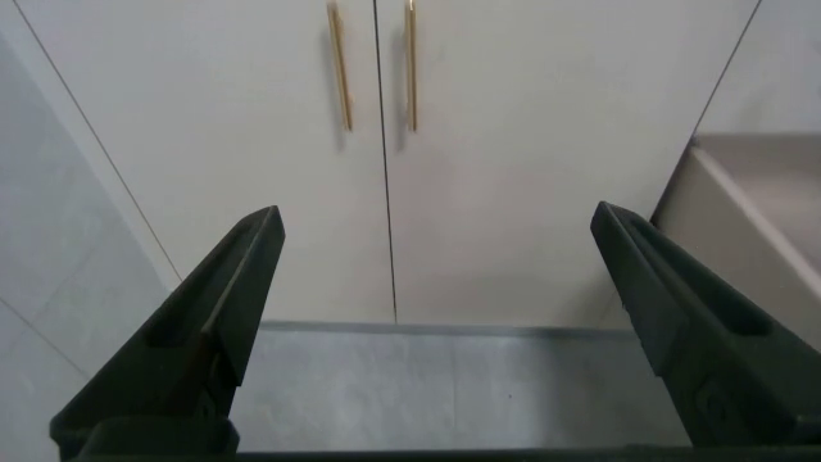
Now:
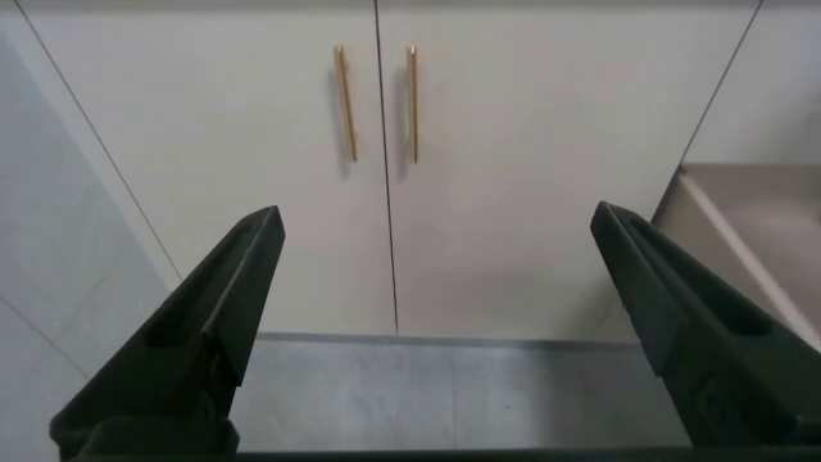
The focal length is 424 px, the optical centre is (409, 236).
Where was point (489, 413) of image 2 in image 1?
[491, 404]
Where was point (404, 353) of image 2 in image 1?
[403, 342]
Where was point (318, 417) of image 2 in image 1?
[314, 408]
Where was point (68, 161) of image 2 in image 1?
[48, 132]
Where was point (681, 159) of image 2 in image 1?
[693, 132]
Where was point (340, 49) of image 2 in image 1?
[334, 6]
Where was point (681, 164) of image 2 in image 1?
[694, 138]
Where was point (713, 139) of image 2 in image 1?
[729, 107]
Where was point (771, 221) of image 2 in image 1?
[785, 201]
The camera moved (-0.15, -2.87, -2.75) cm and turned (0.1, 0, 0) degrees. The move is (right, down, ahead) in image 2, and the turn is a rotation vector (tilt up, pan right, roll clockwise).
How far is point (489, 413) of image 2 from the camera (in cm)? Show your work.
Match in image 1: (491, 404)
Lens distortion: small
Corrected for the turn = (491, 404) rotated by (-0.1, 0, 0) degrees = (491, 405)
Disparity in y = 405 − 413 = -8 px, too small to triangulate
Depth by eye ≈ 83.3 cm
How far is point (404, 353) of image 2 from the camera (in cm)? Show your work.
Match in image 1: (403, 342)
Lens distortion: small
Corrected for the turn = (403, 342) rotated by (-0.1, 0, 0) degrees = (403, 343)
Disparity in y = 343 − 353 = -10 px
Pixels from centre = 343 − 236 = 107 px
Depth = (focal length × move down − pixels from centre × move ahead) / disparity = (424 × (-2.87) − 107 × (-2.75)) / (-10) = (-1216.88 − (-294.25)) / (-10) = -922.63 / (-10) = 92.3 cm
